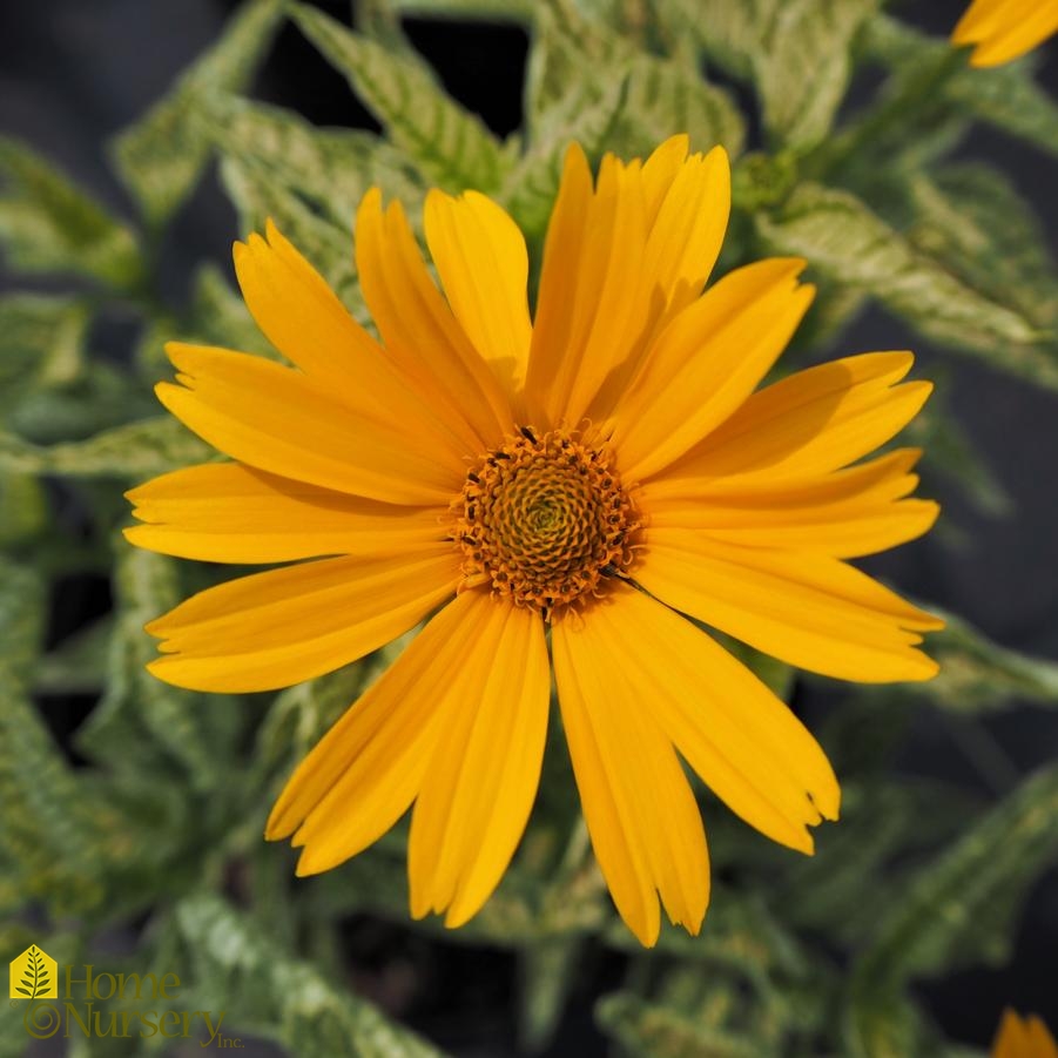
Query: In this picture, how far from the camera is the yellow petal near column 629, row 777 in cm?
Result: 13.1 cm from the camera.
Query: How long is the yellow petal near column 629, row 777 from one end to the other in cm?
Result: My estimate is 2.6 cm.
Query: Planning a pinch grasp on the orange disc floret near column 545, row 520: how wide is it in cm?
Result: It's about 1.5 cm across.
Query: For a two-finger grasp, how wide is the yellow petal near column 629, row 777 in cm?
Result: Just about 0.8 cm.
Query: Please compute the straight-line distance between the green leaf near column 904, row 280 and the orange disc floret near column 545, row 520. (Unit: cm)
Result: Roughly 3.7 cm.
